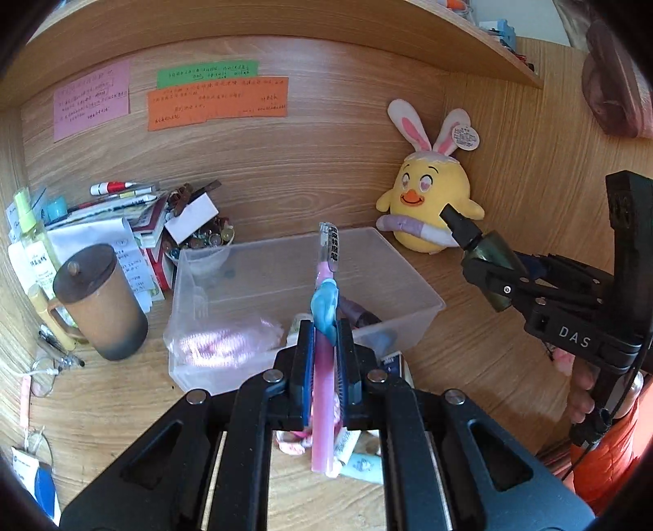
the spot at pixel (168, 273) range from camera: 299 mm
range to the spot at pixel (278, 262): 327 mm
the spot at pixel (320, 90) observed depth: 321 mm
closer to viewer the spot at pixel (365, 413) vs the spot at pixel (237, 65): The spot at pixel (365, 413)
